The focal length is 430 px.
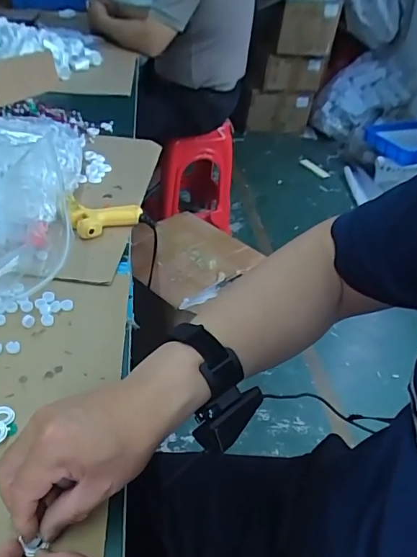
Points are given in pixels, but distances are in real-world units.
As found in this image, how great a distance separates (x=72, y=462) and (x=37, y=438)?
0.094 ft

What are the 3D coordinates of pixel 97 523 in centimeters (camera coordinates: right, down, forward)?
(-8.8, 19.2, 29.6)

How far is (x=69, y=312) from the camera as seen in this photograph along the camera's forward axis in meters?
0.496

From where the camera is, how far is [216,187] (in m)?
2.309

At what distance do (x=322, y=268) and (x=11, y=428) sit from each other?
317 mm

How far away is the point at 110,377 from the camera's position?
0.426 meters

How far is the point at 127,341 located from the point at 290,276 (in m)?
0.190

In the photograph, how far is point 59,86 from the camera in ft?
3.931

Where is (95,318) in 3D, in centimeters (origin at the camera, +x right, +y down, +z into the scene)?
(-13.8, 5.2, 49.7)

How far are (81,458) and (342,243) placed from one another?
0.959 feet

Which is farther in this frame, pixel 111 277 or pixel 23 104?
pixel 23 104

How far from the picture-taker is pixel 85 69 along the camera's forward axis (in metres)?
1.361

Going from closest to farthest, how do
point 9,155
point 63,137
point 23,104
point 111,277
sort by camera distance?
point 111,277, point 9,155, point 63,137, point 23,104

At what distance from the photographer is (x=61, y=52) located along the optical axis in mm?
1313

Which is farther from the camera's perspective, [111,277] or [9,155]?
[9,155]

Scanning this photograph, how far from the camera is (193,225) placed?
4.430 ft

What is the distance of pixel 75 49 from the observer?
138.8cm

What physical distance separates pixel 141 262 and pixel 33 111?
0.432 meters

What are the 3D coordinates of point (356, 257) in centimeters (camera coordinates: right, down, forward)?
(12.0, -0.9, 40.3)

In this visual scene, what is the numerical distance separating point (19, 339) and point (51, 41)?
1158mm

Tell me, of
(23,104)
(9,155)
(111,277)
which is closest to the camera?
(111,277)

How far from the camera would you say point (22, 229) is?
0.577 metres
